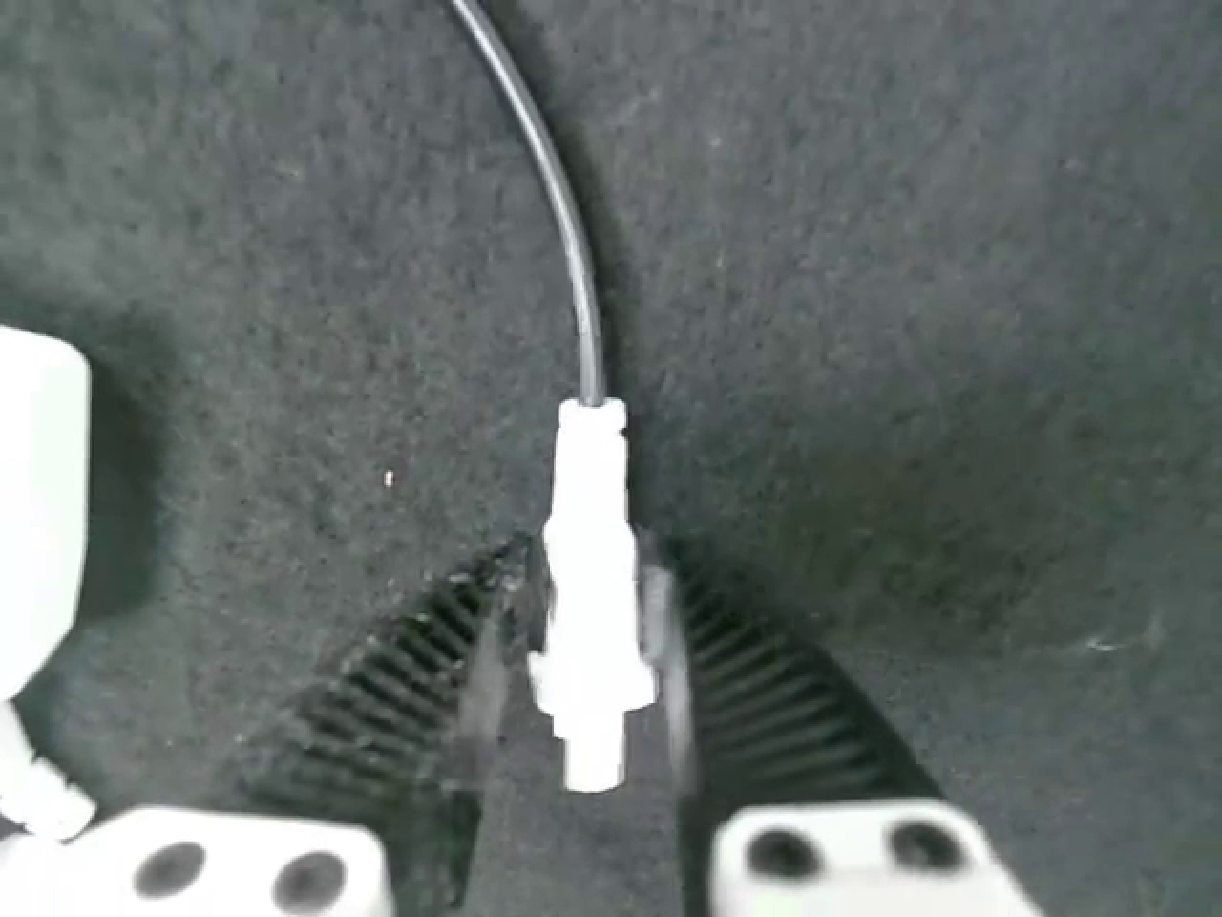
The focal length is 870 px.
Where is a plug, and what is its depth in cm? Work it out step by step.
Position in the image: (592, 677)
Endpoints: (562, 406), (605, 789)
Size in the image = sqrt((605 - 562)^2 + (789 - 406)^2) = 385 px
Physical size: about 5.4 cm
Depth = focal length * physical size / size in the image = 870 * 5.4 / 385 = 12.2 cm
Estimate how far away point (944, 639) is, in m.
0.13
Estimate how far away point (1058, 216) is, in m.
0.10
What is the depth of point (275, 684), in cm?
13.4
